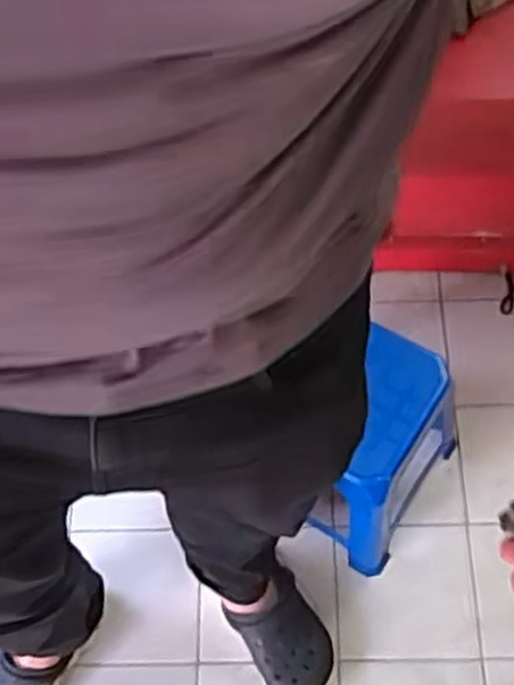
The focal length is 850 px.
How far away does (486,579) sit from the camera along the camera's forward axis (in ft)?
3.91

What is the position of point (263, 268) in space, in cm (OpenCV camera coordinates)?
(0.3, -2.9, 35.7)

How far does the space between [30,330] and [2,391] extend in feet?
0.32

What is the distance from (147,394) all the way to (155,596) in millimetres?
813

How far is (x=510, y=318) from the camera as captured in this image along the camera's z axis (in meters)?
1.40

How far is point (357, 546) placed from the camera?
1.13 metres

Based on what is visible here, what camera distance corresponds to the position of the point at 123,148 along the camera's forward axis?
26.8cm

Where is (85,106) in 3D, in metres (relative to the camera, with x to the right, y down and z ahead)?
(-0.048, -0.065, 0.249)

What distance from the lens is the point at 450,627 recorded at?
1.17 meters

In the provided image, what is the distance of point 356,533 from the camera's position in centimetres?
108.4

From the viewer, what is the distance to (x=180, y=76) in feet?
0.81

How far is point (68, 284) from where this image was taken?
0.32 metres

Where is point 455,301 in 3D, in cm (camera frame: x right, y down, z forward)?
(33.1, -6.2, 142.7)

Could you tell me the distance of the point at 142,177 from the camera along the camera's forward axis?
281 mm
